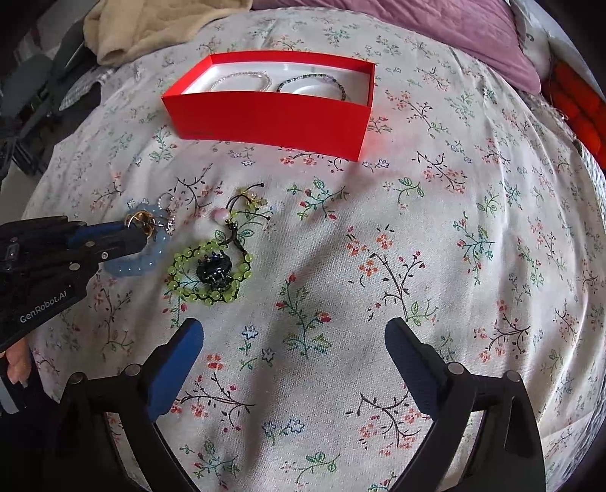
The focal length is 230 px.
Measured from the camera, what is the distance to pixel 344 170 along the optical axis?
0.177 metres

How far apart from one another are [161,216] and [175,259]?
5.0 cm

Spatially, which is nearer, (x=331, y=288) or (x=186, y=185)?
(x=331, y=288)

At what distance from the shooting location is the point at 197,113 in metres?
0.164

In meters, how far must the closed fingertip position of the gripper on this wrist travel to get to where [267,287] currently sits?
0.030

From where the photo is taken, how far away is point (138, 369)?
0.204 feet

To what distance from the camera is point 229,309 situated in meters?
0.141

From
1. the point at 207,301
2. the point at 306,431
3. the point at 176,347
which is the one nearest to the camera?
the point at 176,347

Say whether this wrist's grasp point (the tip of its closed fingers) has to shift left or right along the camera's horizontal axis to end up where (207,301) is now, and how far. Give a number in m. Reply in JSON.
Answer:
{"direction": "left", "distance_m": 0.059}

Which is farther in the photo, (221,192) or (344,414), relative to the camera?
(221,192)

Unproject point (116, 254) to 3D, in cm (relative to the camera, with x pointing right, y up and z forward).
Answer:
(-12.2, 0.0, 12.4)

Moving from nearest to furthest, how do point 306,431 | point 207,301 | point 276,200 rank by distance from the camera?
point 306,431
point 207,301
point 276,200

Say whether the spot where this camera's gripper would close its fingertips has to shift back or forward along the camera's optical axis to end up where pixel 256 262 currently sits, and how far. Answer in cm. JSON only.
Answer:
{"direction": "forward", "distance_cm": 2.2}

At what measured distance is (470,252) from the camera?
0.464 feet

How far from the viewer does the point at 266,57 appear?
17.4cm

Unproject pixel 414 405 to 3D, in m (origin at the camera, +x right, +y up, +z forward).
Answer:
(0.071, -0.091, 0.106)

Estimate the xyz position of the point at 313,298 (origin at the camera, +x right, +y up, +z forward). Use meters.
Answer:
(0.010, -0.026, 0.138)

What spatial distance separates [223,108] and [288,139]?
62mm

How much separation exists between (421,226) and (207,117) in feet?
0.643

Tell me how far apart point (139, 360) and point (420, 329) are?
18.8cm

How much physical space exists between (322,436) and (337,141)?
0.204 m

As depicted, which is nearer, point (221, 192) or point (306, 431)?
point (306, 431)

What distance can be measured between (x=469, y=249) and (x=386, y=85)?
0.217m

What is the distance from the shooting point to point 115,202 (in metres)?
0.169

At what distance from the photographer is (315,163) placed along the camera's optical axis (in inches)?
7.05

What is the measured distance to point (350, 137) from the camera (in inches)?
6.25

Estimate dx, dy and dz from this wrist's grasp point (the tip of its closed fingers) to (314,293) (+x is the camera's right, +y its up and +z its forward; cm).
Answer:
(1.0, 1.3, 1.0)
